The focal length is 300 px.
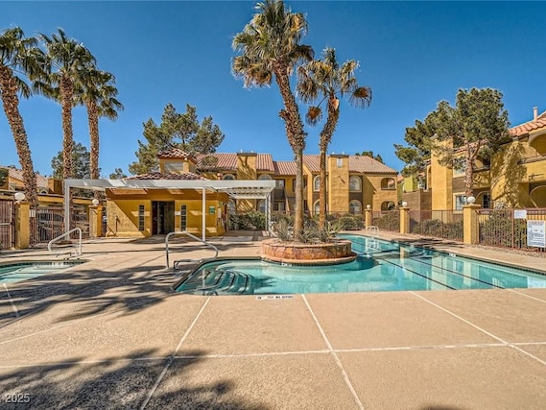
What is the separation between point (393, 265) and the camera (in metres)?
11.8

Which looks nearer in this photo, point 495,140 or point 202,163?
point 495,140

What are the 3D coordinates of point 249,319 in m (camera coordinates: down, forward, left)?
(1.90, 4.97, 0.38)

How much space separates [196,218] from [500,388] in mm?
19680

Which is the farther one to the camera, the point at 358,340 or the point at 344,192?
the point at 344,192

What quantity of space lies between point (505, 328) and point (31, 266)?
13.8 metres

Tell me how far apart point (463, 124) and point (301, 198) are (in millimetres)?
14266

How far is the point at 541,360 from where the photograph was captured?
11.2 ft

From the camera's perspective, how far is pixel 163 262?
10.4 meters

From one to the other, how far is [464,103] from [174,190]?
20466 millimetres

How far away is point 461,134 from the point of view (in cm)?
2043

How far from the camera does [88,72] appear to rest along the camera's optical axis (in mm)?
18828

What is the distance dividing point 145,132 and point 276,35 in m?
24.3

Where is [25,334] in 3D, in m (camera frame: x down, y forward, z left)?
(1.87, 4.43, 3.57)

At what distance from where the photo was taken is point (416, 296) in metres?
6.21

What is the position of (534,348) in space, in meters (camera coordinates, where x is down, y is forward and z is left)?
(1.85, 3.75, -3.40)

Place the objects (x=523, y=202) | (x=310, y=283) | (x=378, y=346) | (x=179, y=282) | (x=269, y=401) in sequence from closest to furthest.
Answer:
1. (x=269, y=401)
2. (x=378, y=346)
3. (x=179, y=282)
4. (x=310, y=283)
5. (x=523, y=202)

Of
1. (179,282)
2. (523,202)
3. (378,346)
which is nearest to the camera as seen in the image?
(378,346)

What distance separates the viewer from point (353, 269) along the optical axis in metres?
11.1

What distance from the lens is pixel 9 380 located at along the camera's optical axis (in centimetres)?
323

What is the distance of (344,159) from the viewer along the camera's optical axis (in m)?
35.2

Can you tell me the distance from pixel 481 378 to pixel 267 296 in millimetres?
4112
